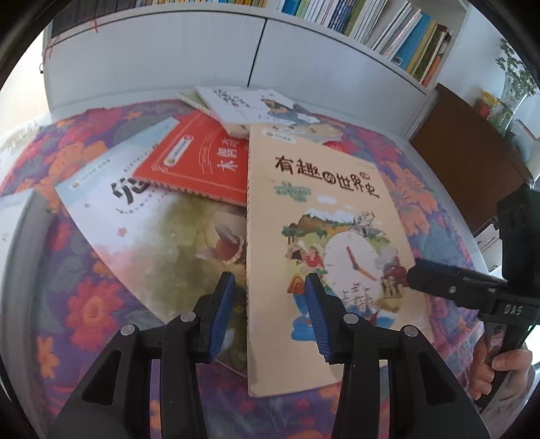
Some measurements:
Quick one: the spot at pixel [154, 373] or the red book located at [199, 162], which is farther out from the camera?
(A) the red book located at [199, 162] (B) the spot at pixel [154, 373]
A
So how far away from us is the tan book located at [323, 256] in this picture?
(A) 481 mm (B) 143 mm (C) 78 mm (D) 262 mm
B
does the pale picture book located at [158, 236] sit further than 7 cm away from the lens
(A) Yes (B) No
A
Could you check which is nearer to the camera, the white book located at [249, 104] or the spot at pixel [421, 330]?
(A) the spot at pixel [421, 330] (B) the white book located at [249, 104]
A
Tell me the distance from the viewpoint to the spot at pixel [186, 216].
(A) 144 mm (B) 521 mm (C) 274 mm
A
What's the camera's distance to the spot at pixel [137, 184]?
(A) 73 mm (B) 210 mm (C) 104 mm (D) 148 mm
D
